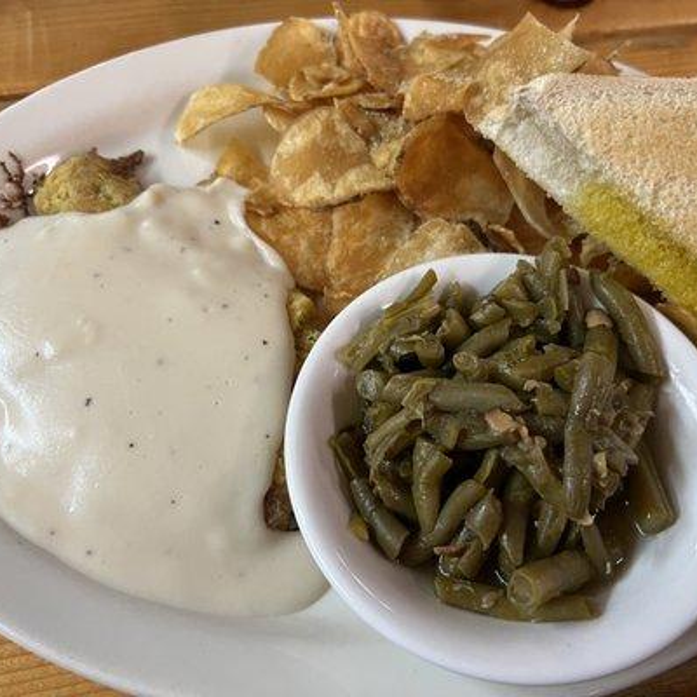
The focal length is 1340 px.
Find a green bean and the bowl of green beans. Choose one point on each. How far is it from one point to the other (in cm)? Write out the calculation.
Green bean: at (504, 607), depth ≈ 30.6 cm
Bowl of green beans: at (518, 469), depth ≈ 30.9 cm
Offset across the image ≈ 3.1 cm
Depth offset = 30.9 − 30.6 = 0.3 cm
Distance = √(offset across the image² + depth offset²) = √(3.1² + 0.3²) = 3.1 cm
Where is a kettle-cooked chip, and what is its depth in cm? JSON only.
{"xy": [520, 65], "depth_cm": 39.0}
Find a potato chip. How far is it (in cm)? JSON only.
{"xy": [450, 175], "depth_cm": 38.9}
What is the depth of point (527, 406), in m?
0.312
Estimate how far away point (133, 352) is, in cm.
35.9
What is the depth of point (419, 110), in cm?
38.5
